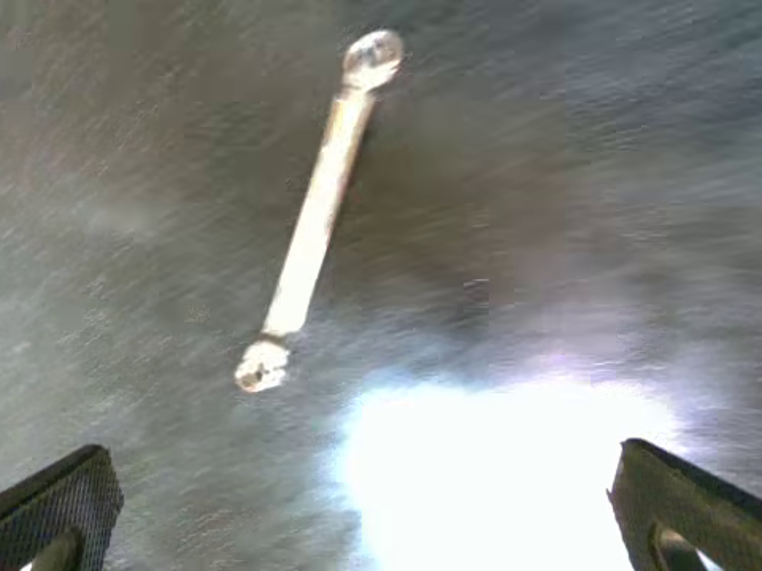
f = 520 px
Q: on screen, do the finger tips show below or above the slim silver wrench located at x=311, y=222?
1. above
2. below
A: 2.
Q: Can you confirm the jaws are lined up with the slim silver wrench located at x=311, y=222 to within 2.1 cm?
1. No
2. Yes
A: 1.
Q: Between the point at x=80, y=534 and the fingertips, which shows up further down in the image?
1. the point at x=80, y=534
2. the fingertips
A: 1.
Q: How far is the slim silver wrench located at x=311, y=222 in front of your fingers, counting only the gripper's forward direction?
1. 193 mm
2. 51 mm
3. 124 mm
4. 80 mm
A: 1.
